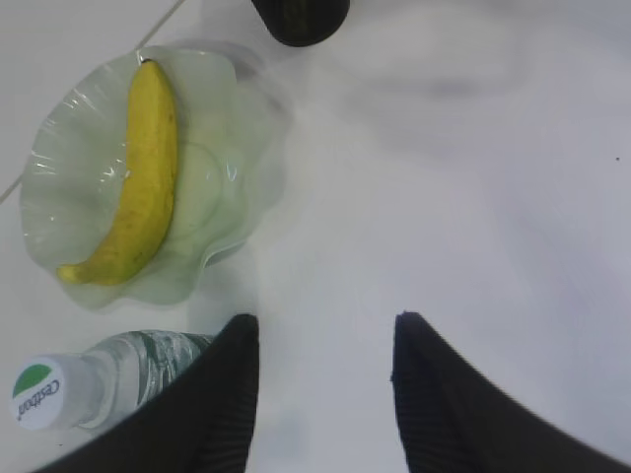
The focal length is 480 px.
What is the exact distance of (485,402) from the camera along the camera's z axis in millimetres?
79

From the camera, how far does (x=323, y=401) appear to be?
346 mm

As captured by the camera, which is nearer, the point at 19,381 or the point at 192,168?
the point at 19,381

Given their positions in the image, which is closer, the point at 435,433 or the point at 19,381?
the point at 435,433

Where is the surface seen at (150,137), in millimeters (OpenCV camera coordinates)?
(-133, -67, 392)

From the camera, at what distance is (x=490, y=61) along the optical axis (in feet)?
1.240

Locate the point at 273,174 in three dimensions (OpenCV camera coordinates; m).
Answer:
(-0.035, -0.038, 0.404)

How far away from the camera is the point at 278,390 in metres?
0.357

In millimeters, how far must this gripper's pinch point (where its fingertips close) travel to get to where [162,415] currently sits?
52

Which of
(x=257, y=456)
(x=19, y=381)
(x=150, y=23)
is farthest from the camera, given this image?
(x=150, y=23)

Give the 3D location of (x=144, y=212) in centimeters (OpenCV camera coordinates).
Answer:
(-13.4, -0.6, 38.1)

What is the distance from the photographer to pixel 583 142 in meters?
0.344

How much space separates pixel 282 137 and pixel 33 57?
0.304 m

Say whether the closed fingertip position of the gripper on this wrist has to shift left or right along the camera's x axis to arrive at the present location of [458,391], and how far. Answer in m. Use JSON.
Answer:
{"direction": "right", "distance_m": 0.022}

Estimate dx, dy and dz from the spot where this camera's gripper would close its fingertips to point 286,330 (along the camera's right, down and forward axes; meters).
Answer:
(-0.024, 0.052, 0.246)

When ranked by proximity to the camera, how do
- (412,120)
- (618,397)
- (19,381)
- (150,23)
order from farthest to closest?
(150,23)
(412,120)
(618,397)
(19,381)

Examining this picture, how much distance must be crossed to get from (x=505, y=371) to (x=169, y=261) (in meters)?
0.265

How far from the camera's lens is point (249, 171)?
16.07 inches

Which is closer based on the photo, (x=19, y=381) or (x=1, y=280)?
(x=19, y=381)

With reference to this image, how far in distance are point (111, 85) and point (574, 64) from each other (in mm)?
367

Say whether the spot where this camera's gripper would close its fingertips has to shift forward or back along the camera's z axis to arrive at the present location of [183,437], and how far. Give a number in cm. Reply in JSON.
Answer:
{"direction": "back", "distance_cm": 5.1}

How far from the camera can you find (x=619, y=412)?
0.298 meters

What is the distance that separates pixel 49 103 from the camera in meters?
0.490

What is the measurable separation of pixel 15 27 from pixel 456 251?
1.715ft

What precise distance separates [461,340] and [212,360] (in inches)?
10.70

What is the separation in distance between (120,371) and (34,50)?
0.426m

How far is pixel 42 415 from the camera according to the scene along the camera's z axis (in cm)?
20.3
